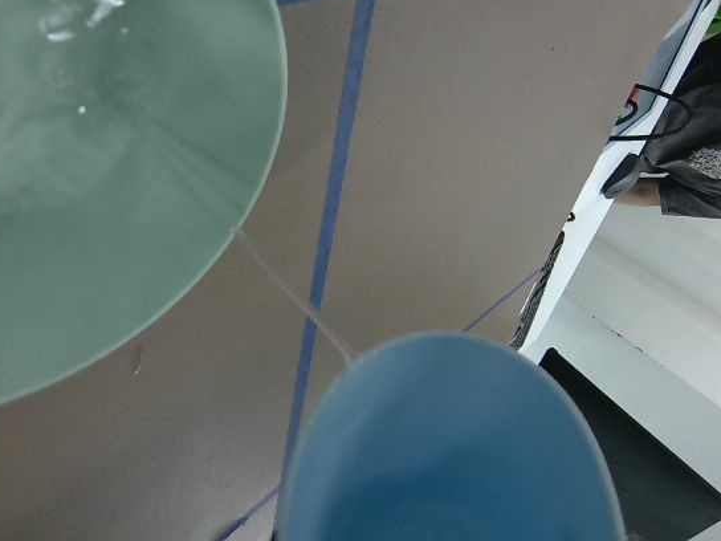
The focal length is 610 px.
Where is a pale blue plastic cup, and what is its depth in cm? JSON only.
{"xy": [453, 395], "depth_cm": 16.2}
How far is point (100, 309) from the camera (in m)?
0.159
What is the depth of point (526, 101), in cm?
39.4
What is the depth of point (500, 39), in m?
0.320
